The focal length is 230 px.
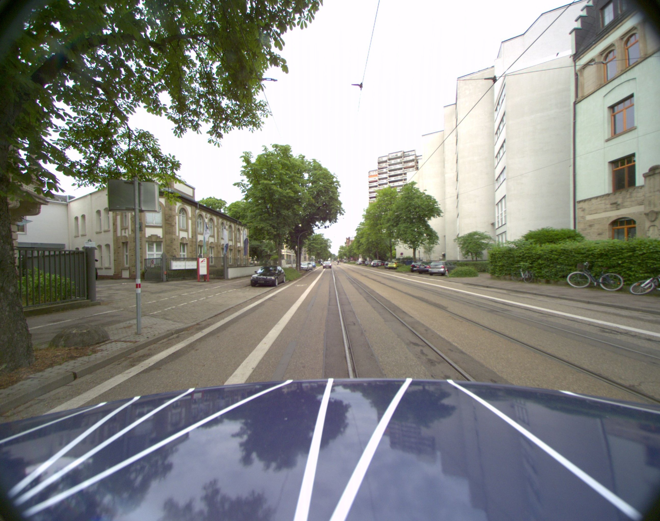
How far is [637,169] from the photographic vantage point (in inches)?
515

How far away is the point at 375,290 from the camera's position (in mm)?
12440

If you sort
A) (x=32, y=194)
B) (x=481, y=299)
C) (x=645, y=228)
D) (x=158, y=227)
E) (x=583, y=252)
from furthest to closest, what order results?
1. (x=158, y=227)
2. (x=645, y=228)
3. (x=583, y=252)
4. (x=481, y=299)
5. (x=32, y=194)

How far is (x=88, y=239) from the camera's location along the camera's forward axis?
24891 mm

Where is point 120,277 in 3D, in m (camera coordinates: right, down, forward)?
(-19.35, 1.33, 21.32)

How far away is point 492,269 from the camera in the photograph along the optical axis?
1610cm

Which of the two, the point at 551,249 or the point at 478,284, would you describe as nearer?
the point at 551,249

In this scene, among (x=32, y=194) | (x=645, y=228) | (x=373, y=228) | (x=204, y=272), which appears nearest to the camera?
(x=32, y=194)

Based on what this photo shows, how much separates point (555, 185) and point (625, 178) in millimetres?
8333

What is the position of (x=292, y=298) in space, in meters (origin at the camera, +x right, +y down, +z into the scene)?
(-1.77, 1.65, 10.73)

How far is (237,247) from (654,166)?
130 feet

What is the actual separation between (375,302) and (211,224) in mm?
26692

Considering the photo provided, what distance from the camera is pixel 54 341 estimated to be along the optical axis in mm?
5110

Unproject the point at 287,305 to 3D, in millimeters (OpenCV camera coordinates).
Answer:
(-1730, 1690, 9213)

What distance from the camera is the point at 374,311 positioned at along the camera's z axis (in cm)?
743

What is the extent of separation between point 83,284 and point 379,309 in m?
10.4

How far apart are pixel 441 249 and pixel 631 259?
36.3 m

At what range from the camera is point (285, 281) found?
18508mm

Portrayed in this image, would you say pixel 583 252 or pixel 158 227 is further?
pixel 158 227

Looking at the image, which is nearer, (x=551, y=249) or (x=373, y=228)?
(x=551, y=249)

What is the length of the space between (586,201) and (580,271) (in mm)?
9277

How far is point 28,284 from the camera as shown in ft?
33.2

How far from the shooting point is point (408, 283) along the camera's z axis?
15.5 m
